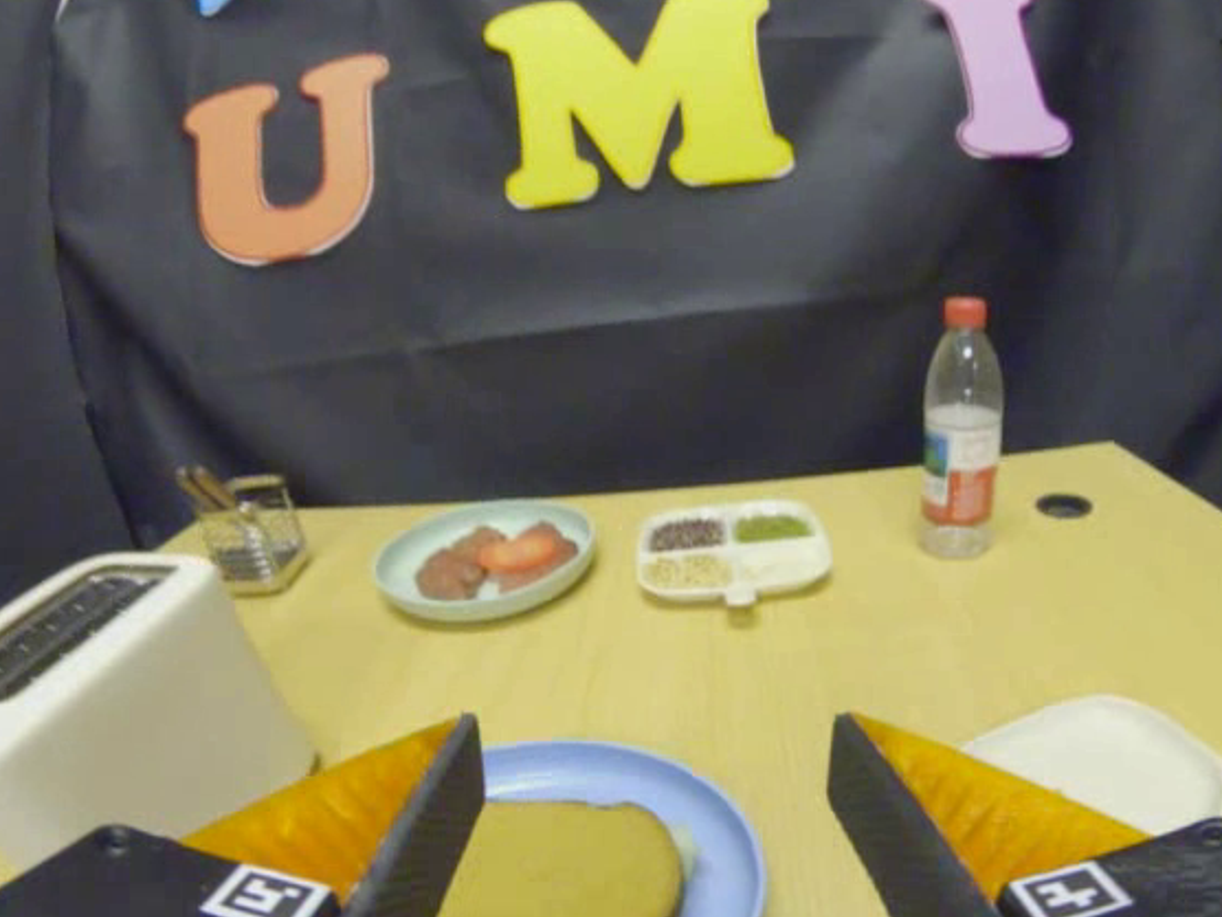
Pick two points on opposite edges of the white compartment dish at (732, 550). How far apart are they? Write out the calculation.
Real span ≈ 16.5 cm
Edges: (637, 565), (829, 544)
Span in the image = √((829 − 637)² + (565 − 544)²) = 193 px
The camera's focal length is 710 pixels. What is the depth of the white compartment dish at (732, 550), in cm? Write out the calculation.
Depth = focal length × real span ÷ span in the image = 710 × 16.5 ÷ 193 = 60.7 cm
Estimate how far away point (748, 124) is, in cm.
80.4
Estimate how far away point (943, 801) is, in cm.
9.9
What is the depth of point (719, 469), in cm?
90.7
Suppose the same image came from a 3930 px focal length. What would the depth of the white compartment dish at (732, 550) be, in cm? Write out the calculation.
Depth = focal length × real span ÷ span in the image = 3930 × 16.5 ÷ 193 = 336.0 cm
